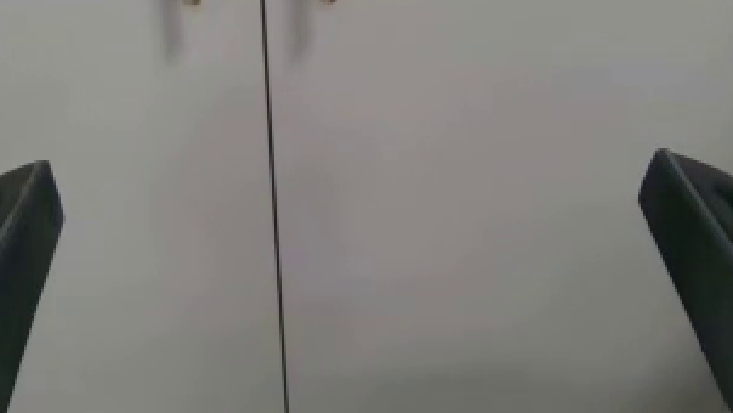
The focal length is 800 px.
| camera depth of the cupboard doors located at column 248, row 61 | 51 centimetres |
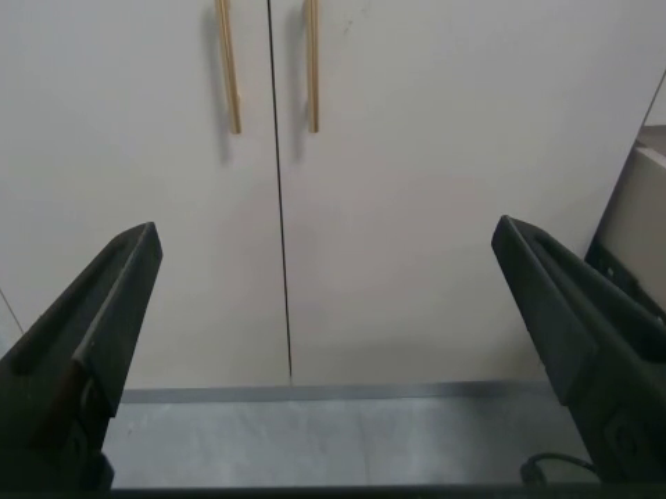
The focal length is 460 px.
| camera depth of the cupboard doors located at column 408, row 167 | 52 centimetres |
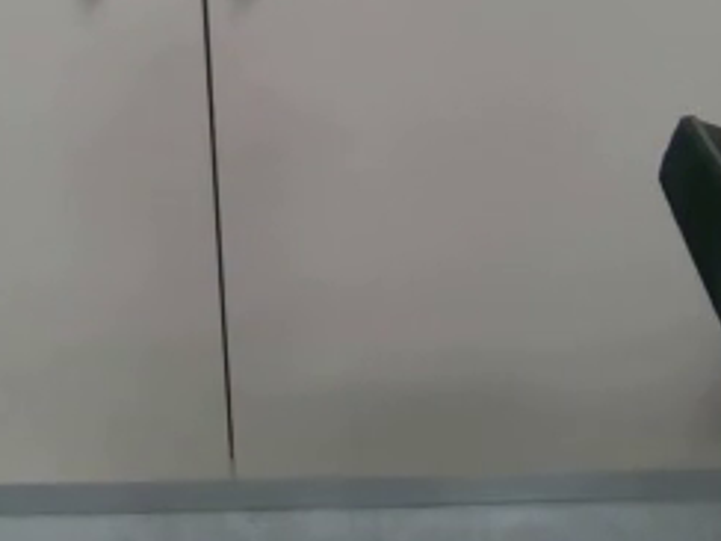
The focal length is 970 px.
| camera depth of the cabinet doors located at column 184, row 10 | 49 centimetres |
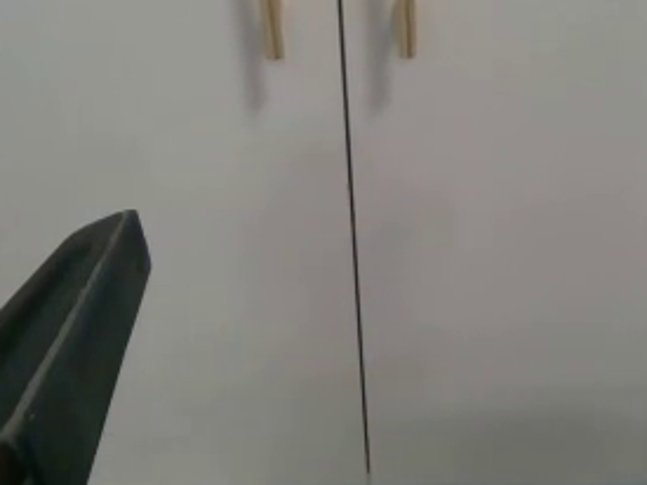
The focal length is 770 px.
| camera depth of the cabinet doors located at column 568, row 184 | 53 centimetres |
